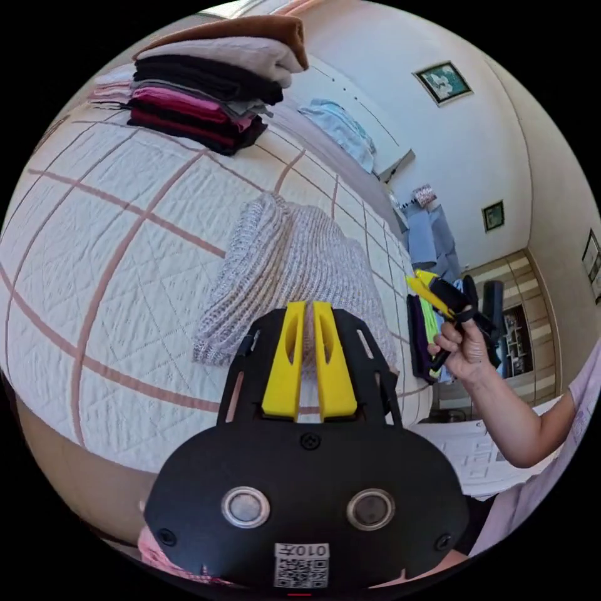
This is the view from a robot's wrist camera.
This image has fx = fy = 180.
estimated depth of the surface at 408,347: 26.6 inches.
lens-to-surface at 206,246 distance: 9.4 inches.
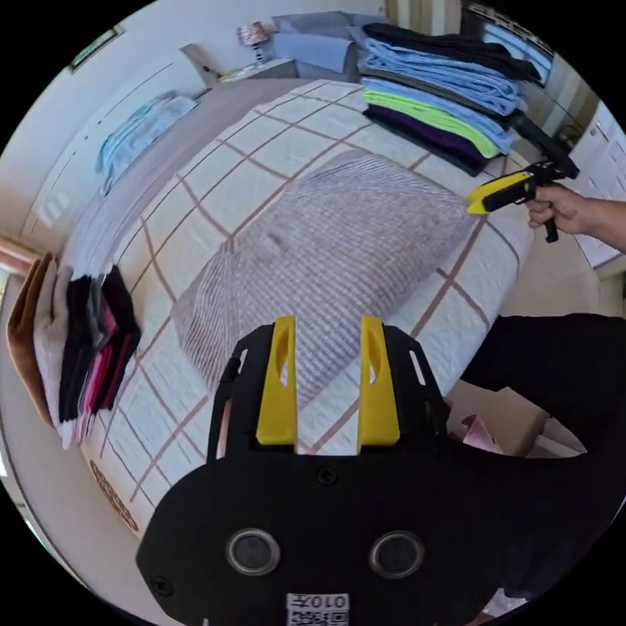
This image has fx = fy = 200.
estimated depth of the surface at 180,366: 15.4 inches.
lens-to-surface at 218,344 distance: 13.8 inches.
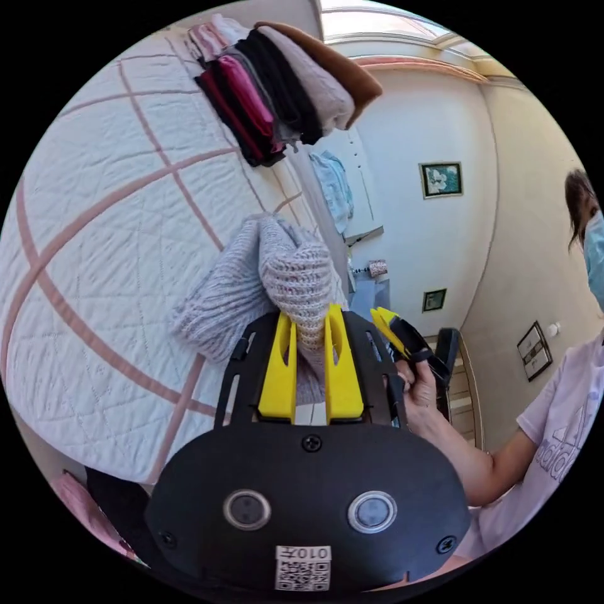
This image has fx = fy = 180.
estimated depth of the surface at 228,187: 11.0 inches.
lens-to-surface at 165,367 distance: 5.8 inches.
